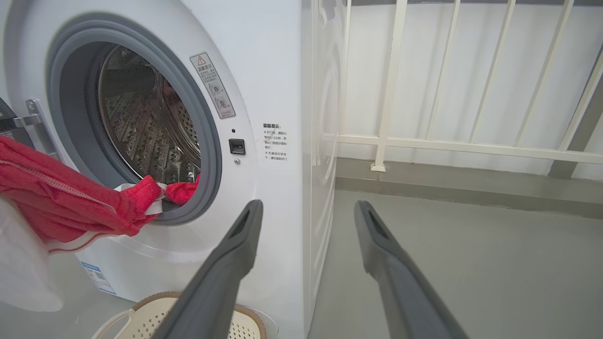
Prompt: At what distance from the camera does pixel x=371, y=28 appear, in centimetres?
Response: The depth is 104.7 centimetres.

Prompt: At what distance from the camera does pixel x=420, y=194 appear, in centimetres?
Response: The depth is 108.5 centimetres.

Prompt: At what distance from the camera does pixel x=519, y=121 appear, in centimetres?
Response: The depth is 102.0 centimetres.

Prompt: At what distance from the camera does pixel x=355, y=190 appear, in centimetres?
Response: The depth is 116.9 centimetres.

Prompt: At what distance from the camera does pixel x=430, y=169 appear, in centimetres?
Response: The depth is 122.2 centimetres.

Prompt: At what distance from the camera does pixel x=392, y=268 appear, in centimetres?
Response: The depth is 7.3 centimetres.

